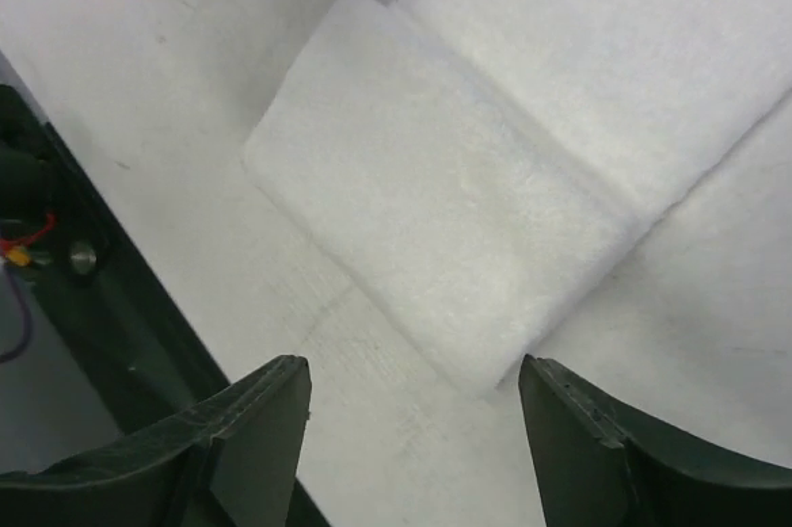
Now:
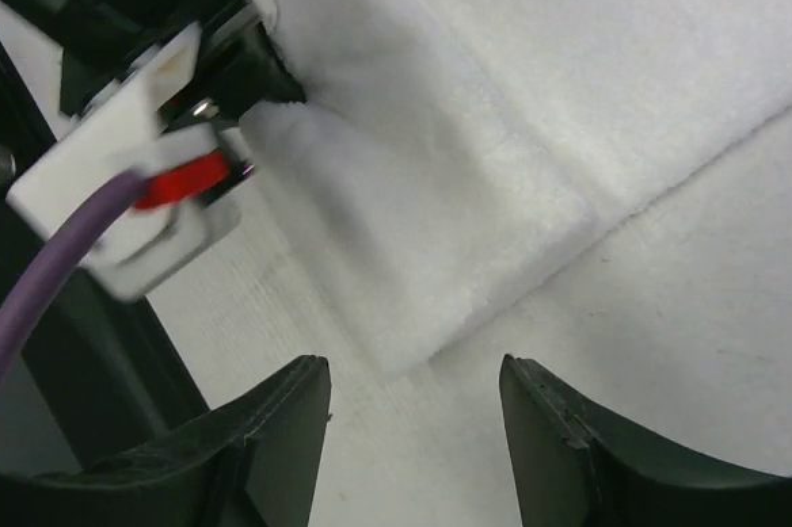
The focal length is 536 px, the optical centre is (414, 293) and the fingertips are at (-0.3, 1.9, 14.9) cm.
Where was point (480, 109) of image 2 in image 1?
[505, 145]
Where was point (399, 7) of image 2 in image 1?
[423, 61]
